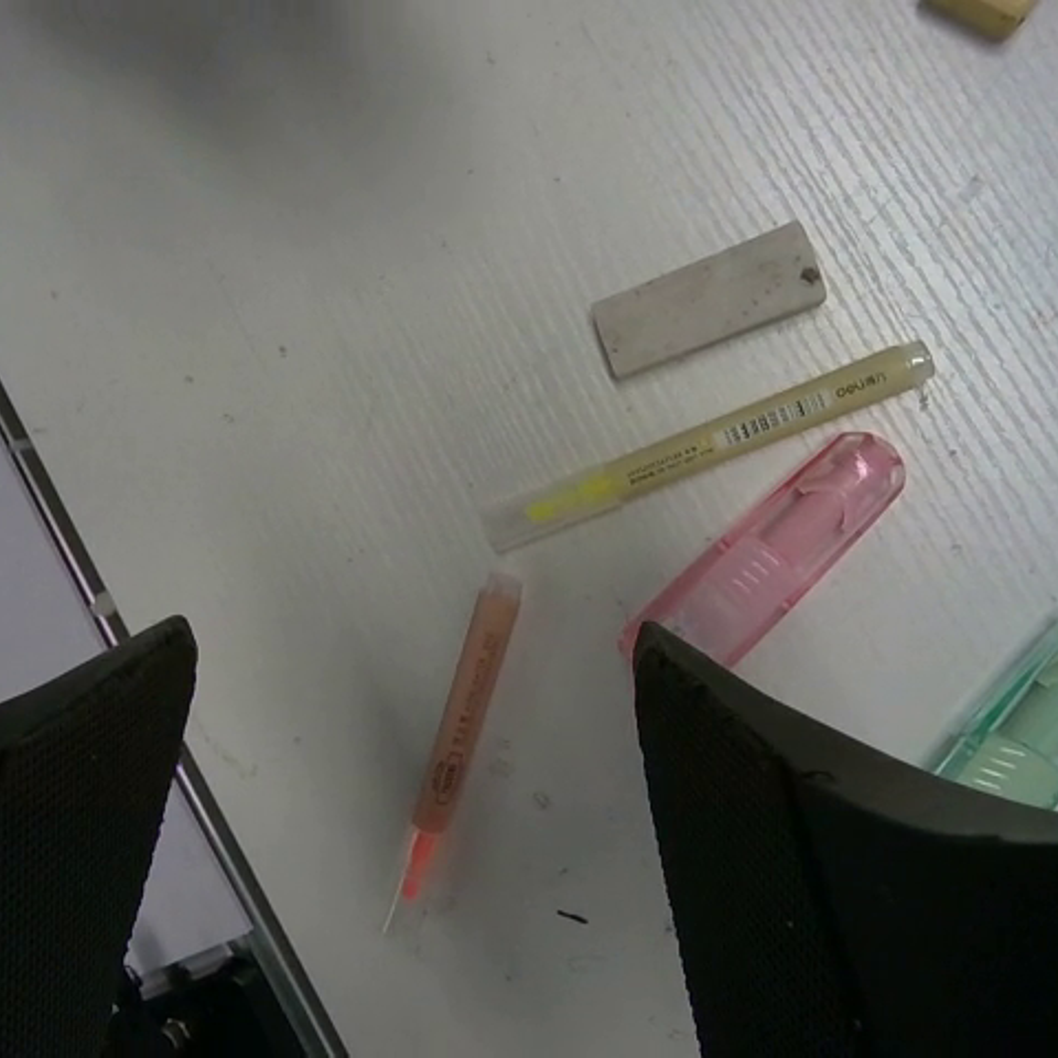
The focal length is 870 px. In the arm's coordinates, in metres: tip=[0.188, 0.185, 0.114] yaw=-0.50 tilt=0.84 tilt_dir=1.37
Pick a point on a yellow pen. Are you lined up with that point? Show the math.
Yellow pen: at (900, 369)
Spot straight below the gripper: (541, 566)
Offset right in the image ≈ 0.088 m
Offset up in the image ≈ 0.053 m
Image right, in the arm's axes = (cos(yaw), sin(yaw)) = (cos(-0.50), sin(-0.50)) = (0.878, -0.479)
Image up, in the arm's axes = (-sin(yaw), cos(yaw)) = (0.479, 0.878)
Move = offset right * image right + offset up * image up = 0.088 * (0.878, -0.479) + 0.053 * (0.479, 0.878) = (0.103, 0.004) m
Target = tip + move = (0.188, 0.185) + (0.103, 0.004) = (0.291, 0.189) m
Length of the move = sqrt(0.103^2 + 0.004^2) = 0.103 m
Lined up (within 0.02 m)? 0.103 >= 0.02, so no
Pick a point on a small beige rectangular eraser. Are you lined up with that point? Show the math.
Small beige rectangular eraser: at (763, 281)
Spot straight below the gripper: (541, 566)
Offset right in the image ≈ 0.057 m
Offset up in the image ≈ 0.075 m
Image right, in the arm's axes = (cos(yaw), sin(yaw)) = (cos(-0.50), sin(-0.50)) = (0.878, -0.479)
Image up, in the arm's axes = (-sin(yaw), cos(yaw)) = (0.479, 0.878)
Move = offset right * image right + offset up * image up = 0.057 * (0.878, -0.479) + 0.075 * (0.479, 0.878) = (0.086, 0.039) m
Target = tip + move = (0.188, 0.185) + (0.086, 0.039) = (0.274, 0.224) m
Length of the move = sqrt(0.086^2 + 0.039^2) = 0.094 m
Lined up (within 0.02 m)? 0.094 >= 0.02, so no
